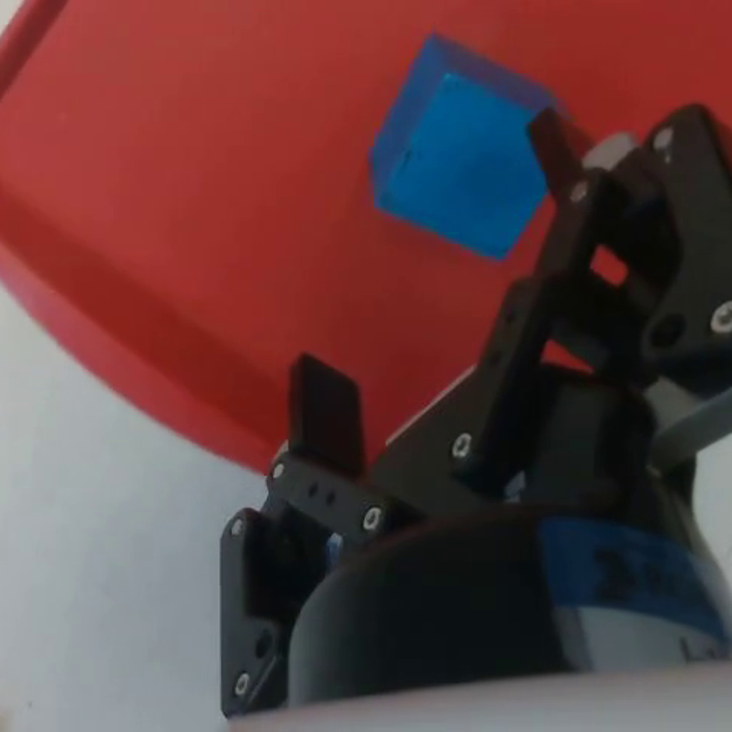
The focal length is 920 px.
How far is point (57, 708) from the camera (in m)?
0.549
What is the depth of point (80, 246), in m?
0.364
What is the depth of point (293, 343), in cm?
39.4
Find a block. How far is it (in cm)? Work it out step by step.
Location: (459, 147)
Edge pixels: (428, 230), (507, 71)
Apparent size = √((507 - 428)² + (230 - 71)²) = 178 px
Actual size ≈ 5.7 cm
Distance from the camera = focal length · actual size / apparent size = 920 · 5.7 / 178 = 29.5 cm
